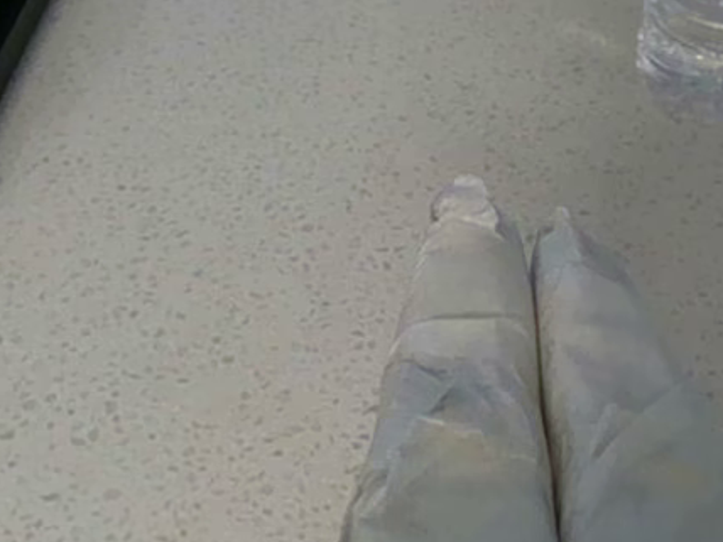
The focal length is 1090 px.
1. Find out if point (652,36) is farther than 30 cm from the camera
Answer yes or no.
yes
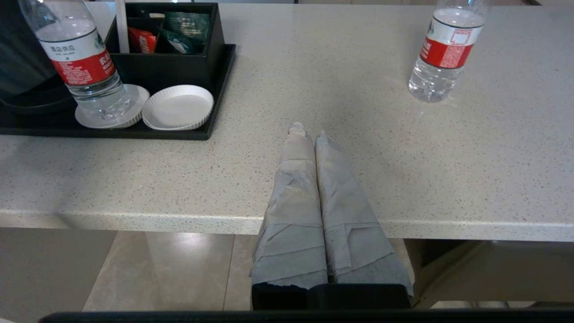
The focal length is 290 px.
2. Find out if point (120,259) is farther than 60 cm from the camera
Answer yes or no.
yes
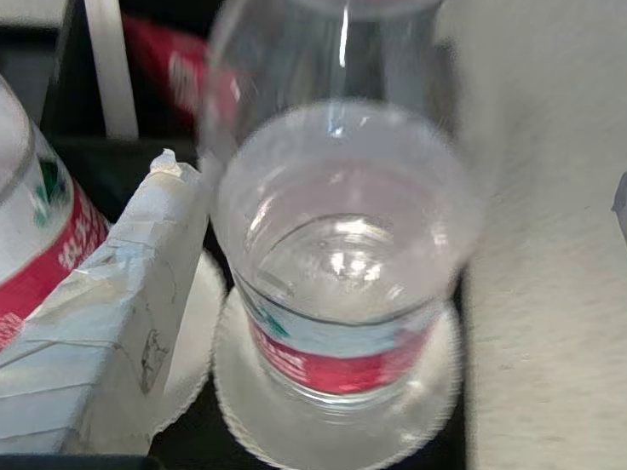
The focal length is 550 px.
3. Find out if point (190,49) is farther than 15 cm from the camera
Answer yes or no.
yes
